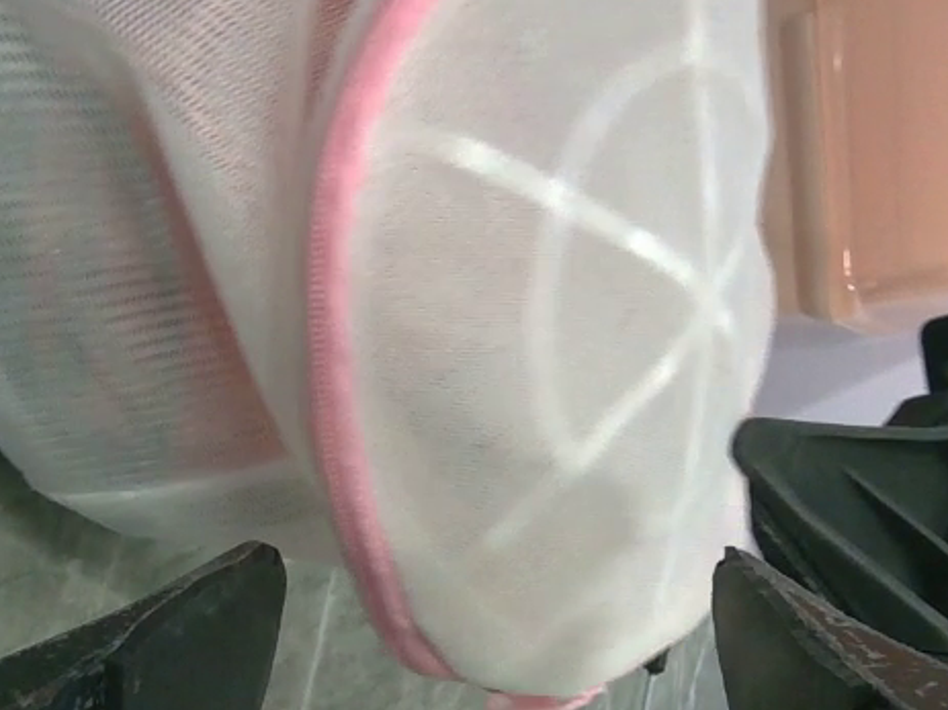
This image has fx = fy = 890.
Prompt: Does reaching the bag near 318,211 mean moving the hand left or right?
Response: Left

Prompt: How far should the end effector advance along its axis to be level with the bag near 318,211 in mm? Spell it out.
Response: Twenty-two millimetres

